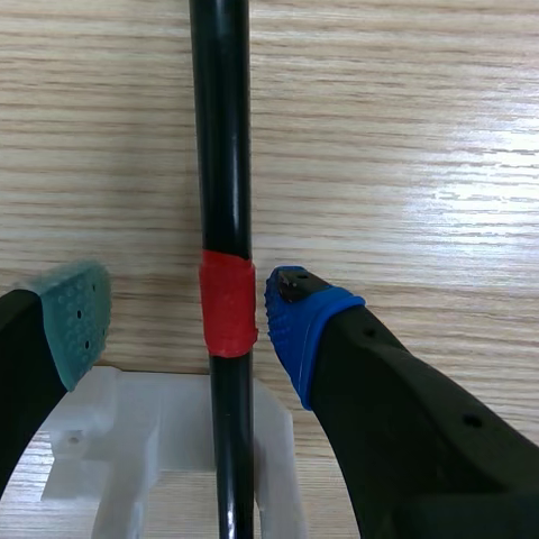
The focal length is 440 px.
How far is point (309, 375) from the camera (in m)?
0.084
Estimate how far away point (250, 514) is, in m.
0.126
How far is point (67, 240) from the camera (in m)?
0.134
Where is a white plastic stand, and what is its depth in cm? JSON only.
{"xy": [161, 448], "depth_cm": 14.4}
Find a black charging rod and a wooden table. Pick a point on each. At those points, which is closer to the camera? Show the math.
Black charging rod: at (221, 145), depth: about 7.7 cm
Wooden table: at (447, 125), depth: about 11.9 cm
Depths: 7.7 < 11.9
Closer: black charging rod
